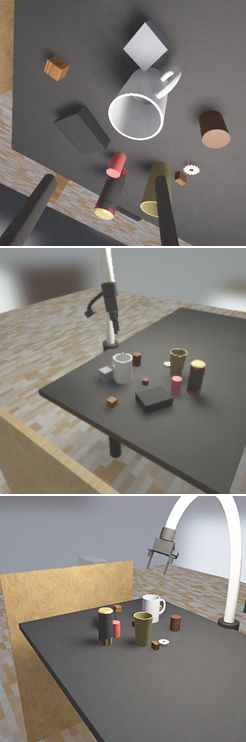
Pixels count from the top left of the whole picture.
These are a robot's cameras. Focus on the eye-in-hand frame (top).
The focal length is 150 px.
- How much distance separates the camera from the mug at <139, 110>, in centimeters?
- 28.7 cm
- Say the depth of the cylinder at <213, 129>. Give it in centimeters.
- 23.2 cm
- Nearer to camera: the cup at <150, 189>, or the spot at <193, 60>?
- the spot at <193, 60>
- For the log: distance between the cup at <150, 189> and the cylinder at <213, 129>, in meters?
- 0.195 m
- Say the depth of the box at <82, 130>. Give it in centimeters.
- 36.0 cm
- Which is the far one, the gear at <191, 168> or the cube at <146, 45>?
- the gear
